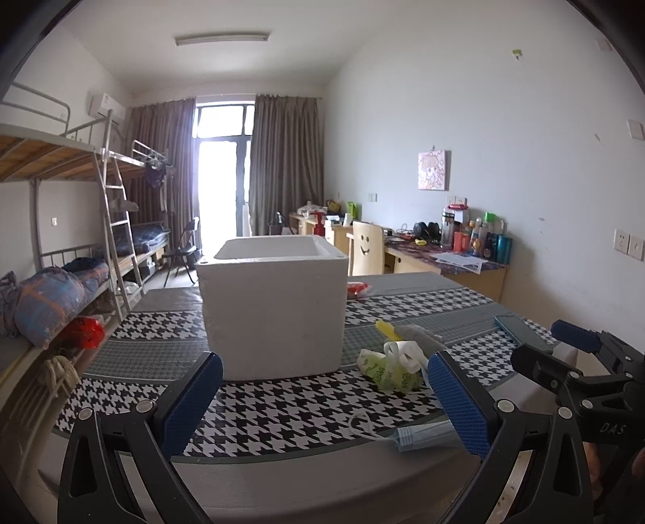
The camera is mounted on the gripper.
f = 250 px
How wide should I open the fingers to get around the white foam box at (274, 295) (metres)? Approximately 0.166m.
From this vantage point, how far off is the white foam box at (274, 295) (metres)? Roughly 0.269m.
